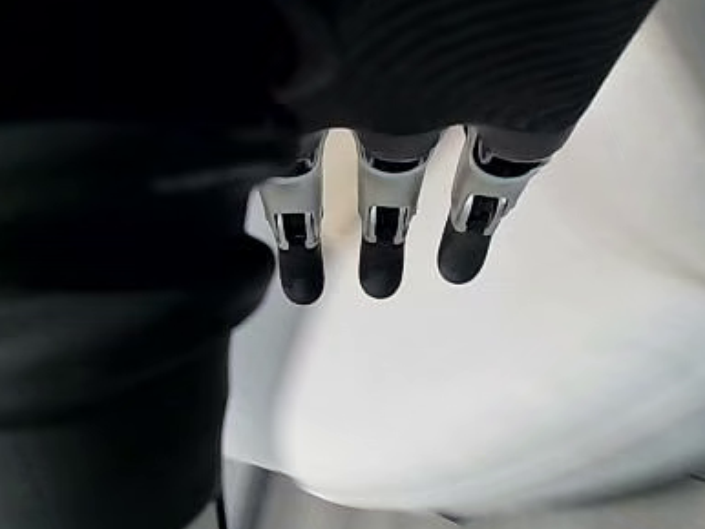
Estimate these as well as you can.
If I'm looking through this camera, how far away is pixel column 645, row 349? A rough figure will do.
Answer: Around 38 centimeters
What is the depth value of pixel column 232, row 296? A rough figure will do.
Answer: Around 6 centimeters
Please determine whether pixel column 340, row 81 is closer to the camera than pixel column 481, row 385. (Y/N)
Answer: Y
